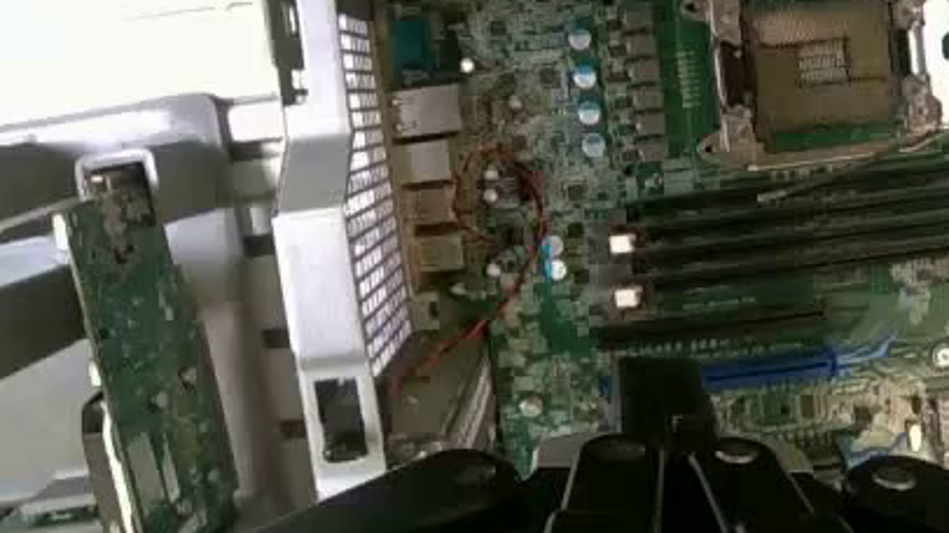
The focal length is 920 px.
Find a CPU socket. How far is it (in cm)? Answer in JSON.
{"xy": [819, 75], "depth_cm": 35.3}
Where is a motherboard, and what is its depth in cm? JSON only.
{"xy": [779, 108], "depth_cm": 35.4}
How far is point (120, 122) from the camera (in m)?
0.374
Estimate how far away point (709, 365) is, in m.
0.361
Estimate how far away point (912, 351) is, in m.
0.361
